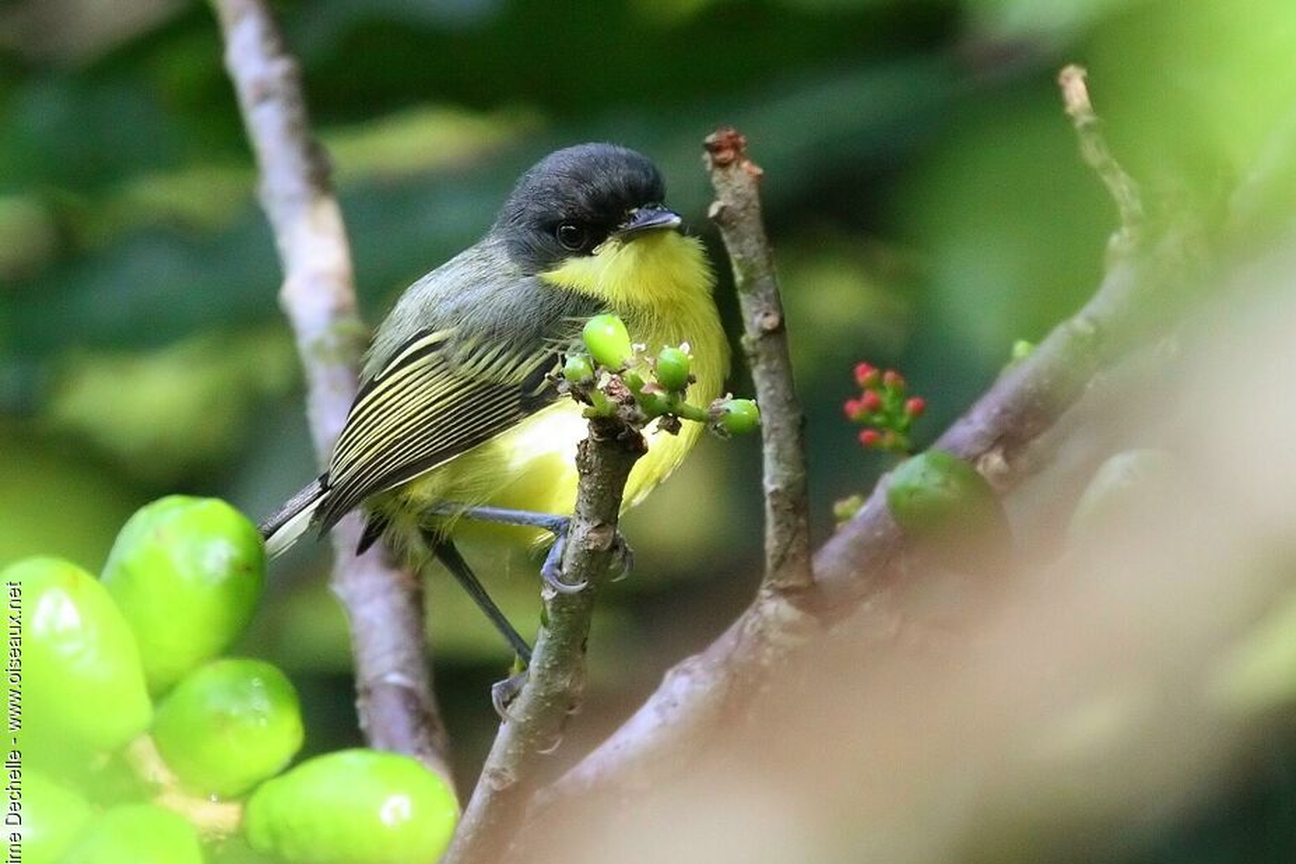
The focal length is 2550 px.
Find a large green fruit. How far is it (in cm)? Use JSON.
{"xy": [355, 817], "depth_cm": 24.2}
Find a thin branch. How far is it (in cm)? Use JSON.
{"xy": [877, 529], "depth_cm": 27.3}
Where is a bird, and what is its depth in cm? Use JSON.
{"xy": [504, 358], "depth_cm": 33.9}
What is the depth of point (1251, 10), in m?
0.248
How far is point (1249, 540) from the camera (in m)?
0.224
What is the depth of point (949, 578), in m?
0.258
